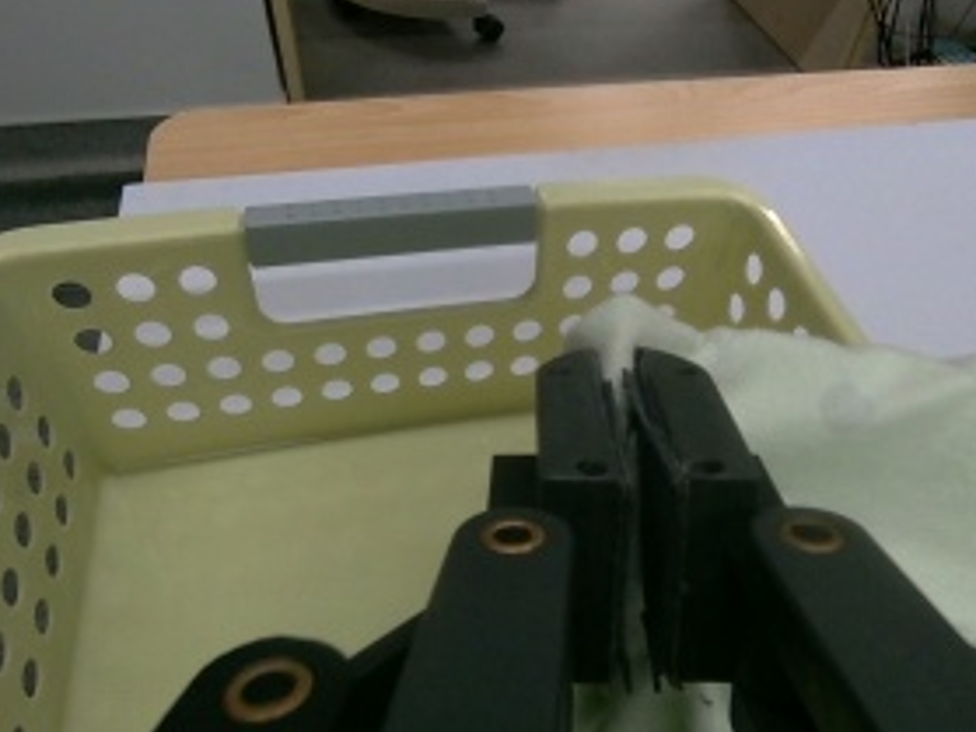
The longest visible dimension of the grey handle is 77 millimeters.
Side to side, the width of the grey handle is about 15 millimeters.
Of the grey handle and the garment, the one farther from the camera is the grey handle.
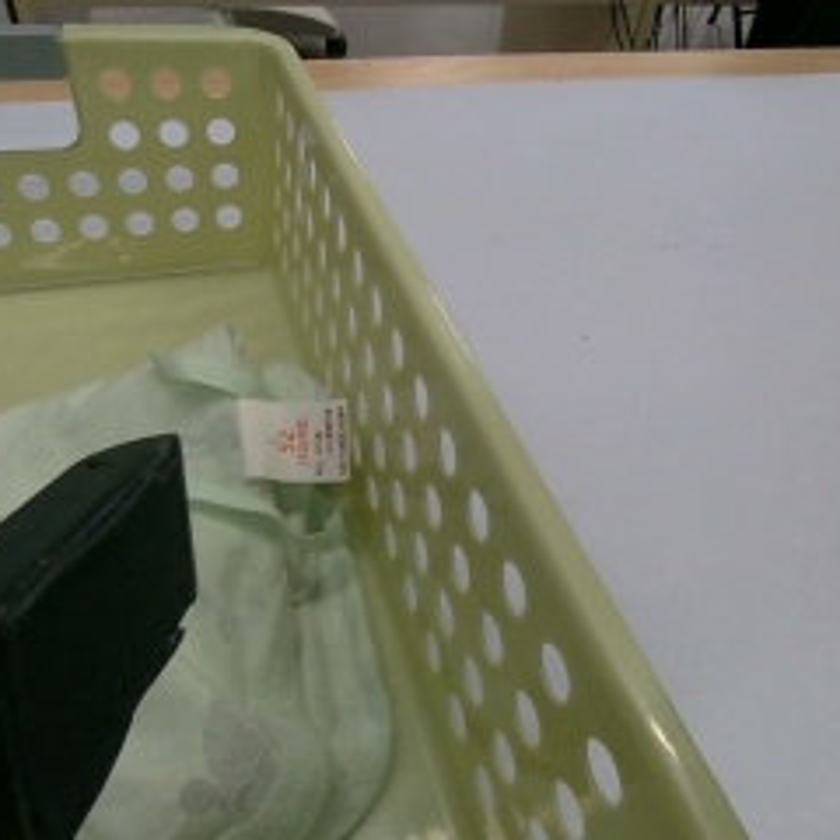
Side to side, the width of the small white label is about 26 millimeters.
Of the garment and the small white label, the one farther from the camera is the small white label.
